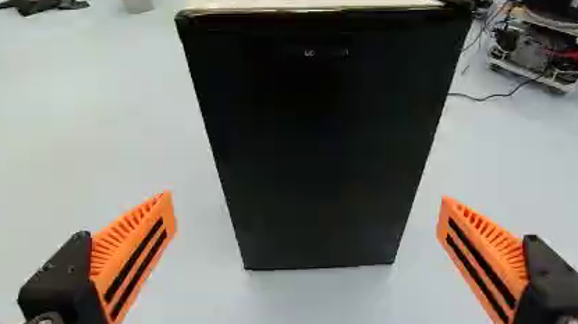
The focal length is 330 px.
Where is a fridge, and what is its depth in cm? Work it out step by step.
Location: (316, 109)
Edge pixels: (201, 113), (445, 101)
Apparent span = sqrt((445 - 201)^2 + (113 - 101)^2) = 244 px
Real span ≈ 45.9 cm
Distance = focal length * real span / apparent span = 330 * 45.9 / 244 = 62.1 cm
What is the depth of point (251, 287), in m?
0.966
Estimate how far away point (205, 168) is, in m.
1.331
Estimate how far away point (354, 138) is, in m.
0.678
